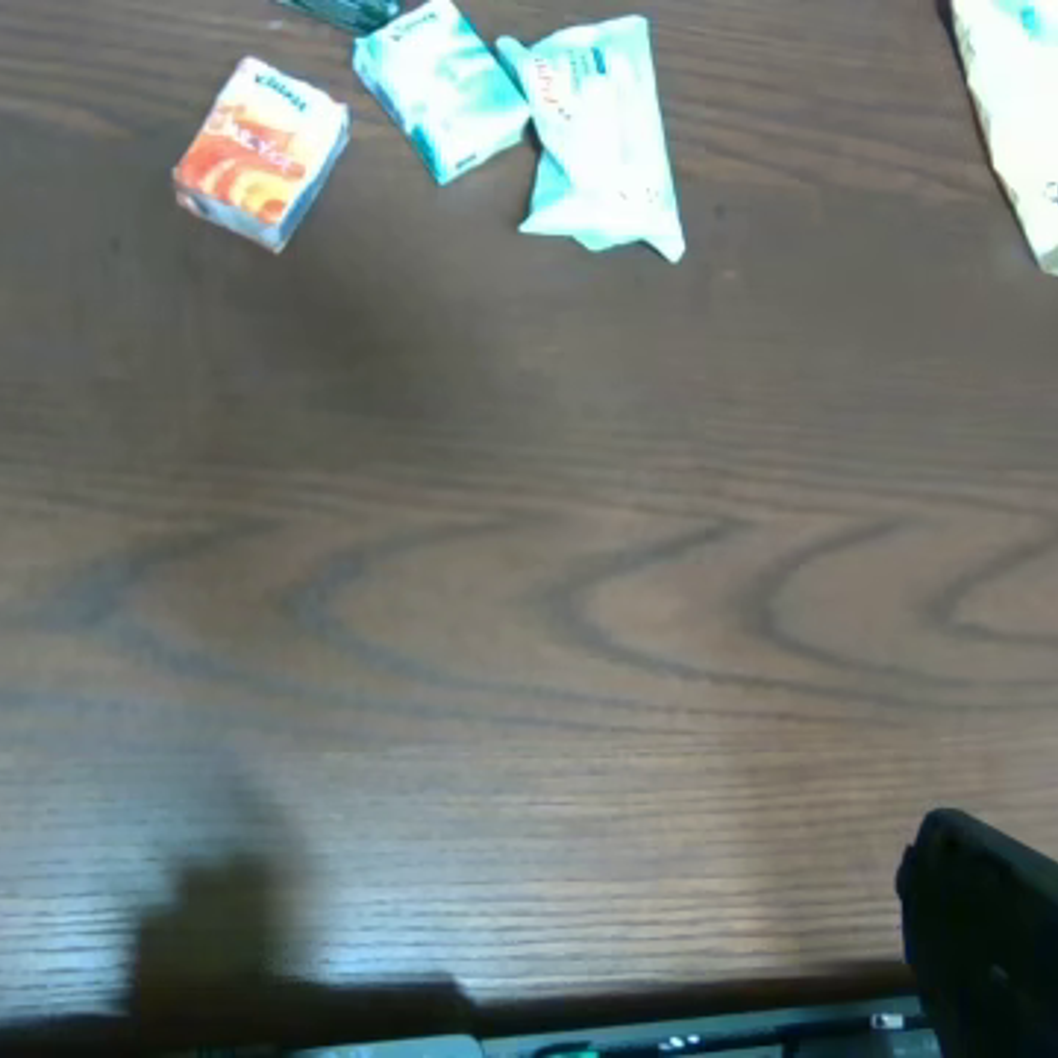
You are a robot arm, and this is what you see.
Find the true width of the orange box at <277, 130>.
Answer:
5.6 cm.
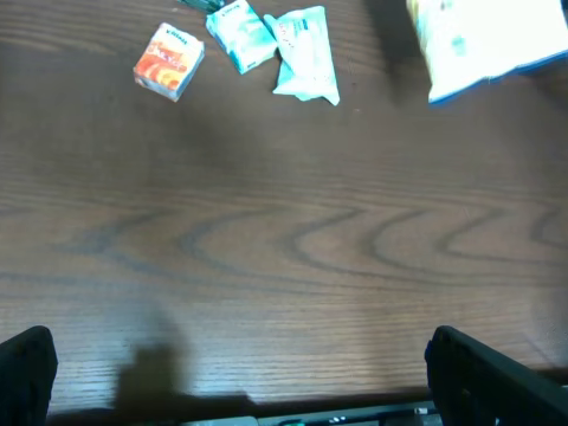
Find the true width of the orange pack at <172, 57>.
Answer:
5.6 cm.
